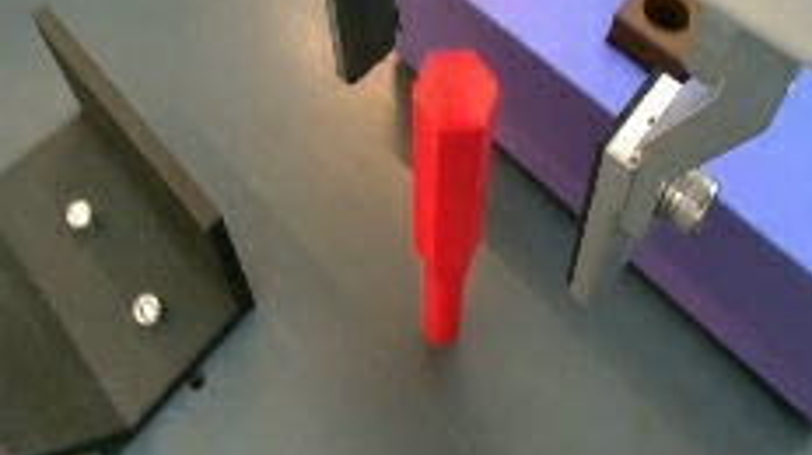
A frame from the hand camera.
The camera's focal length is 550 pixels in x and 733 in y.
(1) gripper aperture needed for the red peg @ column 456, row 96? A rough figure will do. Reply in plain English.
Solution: The red peg @ column 456, row 96 has a width of 2 centimeters.
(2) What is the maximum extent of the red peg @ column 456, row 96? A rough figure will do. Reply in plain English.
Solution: Physically, the red peg @ column 456, row 96 is about 9 centimeters in length.
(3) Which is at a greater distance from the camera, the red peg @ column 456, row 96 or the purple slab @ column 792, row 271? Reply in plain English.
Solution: Between the red peg @ column 456, row 96 and the purple slab @ column 792, row 271, the greater distance from the camera belongs to the purple slab.
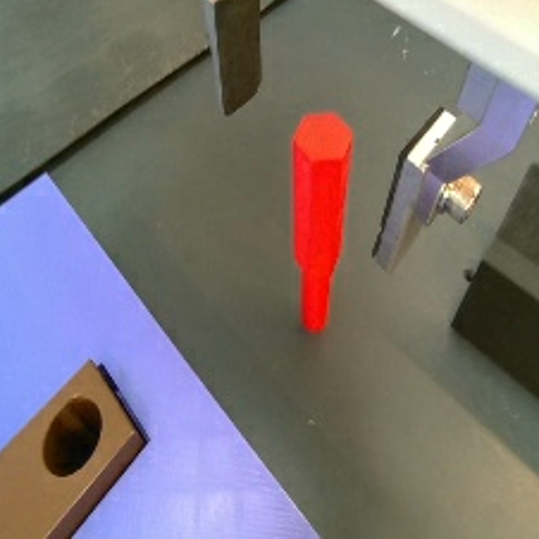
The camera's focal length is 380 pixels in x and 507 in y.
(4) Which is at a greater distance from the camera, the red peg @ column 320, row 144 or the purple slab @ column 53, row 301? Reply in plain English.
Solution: Between the red peg @ column 320, row 144 and the purple slab @ column 53, row 301, the greater distance from the camera belongs to the purple slab.
